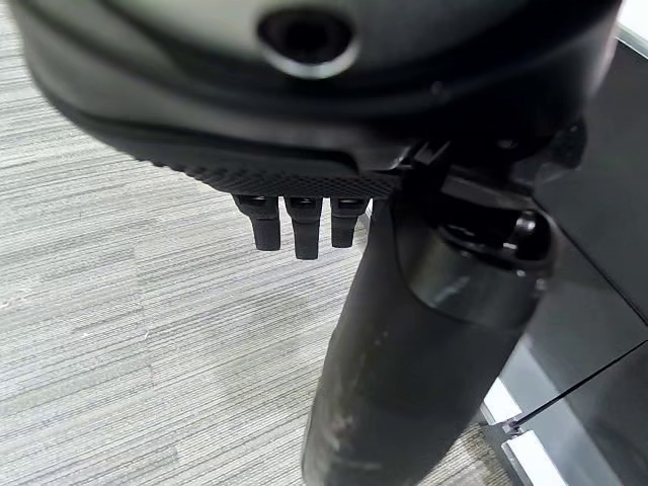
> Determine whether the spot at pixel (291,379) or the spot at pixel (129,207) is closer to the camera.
the spot at pixel (291,379)
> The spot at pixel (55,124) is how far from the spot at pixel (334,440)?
about 97.1cm
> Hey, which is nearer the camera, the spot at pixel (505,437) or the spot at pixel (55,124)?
the spot at pixel (505,437)
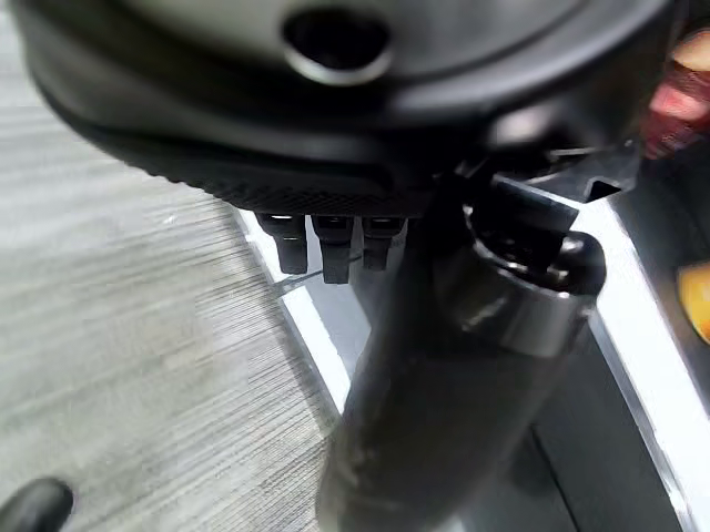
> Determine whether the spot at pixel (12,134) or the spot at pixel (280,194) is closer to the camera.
the spot at pixel (280,194)
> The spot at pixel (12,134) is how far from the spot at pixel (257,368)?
about 48.9cm
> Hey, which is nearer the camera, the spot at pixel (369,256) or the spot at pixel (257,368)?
the spot at pixel (369,256)
